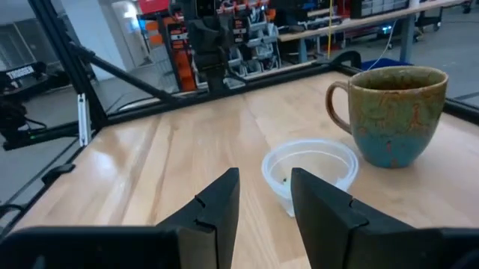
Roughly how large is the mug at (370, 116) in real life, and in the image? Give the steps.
Actual span ≈ 13.8 cm
Edges: (330, 116), (439, 116)
Apparent span = 439 - 330 = 109 px
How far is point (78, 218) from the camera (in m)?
0.351
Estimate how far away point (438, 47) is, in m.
3.638
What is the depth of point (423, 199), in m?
0.259
